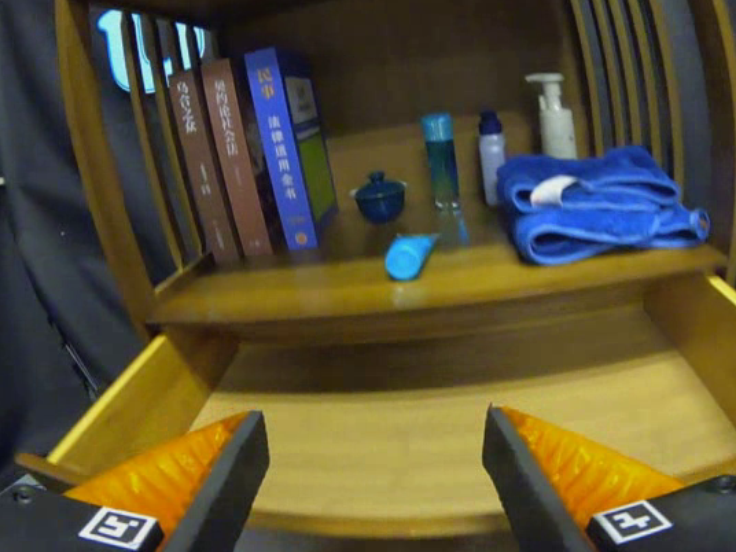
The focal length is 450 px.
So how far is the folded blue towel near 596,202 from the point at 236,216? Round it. approx. 39 cm
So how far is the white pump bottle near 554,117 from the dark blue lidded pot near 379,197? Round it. approx. 25 cm
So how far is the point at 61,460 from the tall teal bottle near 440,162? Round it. approx. 54 cm
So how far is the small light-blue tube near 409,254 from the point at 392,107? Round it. approx. 33 cm
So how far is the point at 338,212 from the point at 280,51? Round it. approx. 29 cm
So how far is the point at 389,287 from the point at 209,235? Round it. approx. 25 cm
